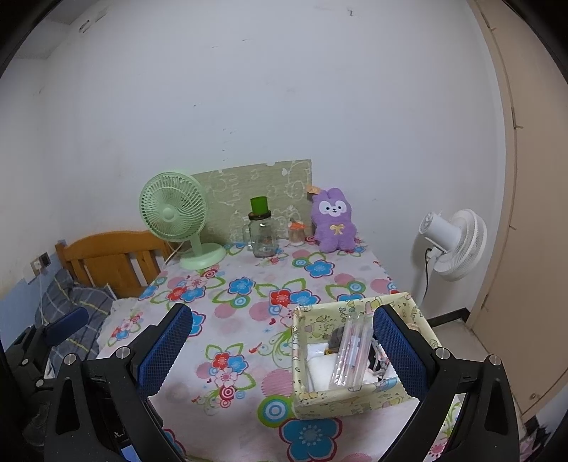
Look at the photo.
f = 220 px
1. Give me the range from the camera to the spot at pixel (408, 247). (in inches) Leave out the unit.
33
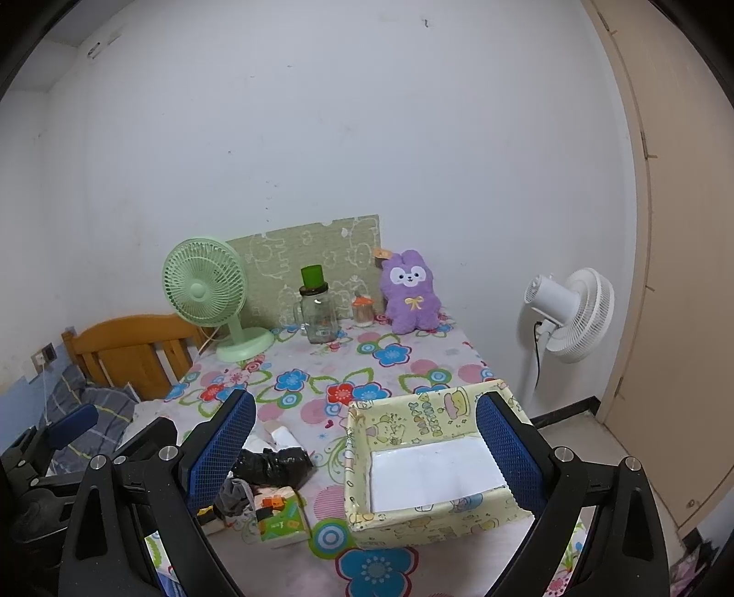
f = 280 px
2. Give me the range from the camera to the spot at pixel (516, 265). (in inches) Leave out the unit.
31
